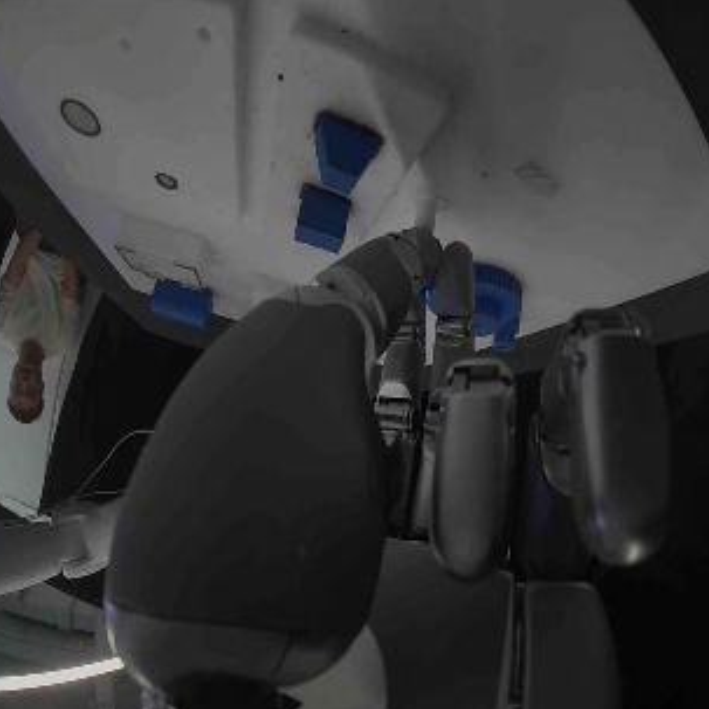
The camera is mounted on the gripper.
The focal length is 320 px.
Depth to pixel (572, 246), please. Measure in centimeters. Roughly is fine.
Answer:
13
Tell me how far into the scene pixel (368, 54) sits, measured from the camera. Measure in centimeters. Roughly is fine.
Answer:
8
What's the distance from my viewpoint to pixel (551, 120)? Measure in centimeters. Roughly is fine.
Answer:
8
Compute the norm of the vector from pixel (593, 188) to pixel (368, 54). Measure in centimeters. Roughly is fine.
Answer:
10
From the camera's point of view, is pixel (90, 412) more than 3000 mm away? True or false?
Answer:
false
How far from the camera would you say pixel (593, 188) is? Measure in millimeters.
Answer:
100
